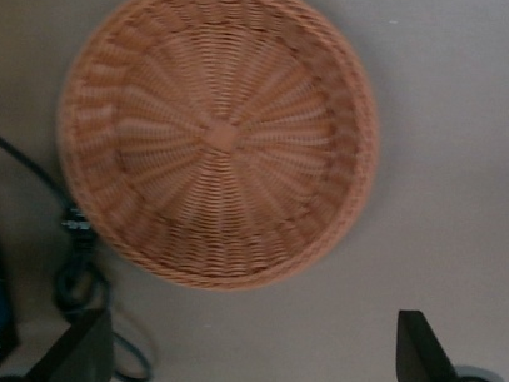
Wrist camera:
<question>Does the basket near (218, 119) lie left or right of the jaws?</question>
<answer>left</answer>
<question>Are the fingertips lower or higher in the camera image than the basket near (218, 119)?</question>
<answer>lower</answer>
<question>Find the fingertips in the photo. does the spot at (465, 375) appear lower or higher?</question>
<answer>lower</answer>
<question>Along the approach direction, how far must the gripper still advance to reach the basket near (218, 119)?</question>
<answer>331 millimeters</answer>
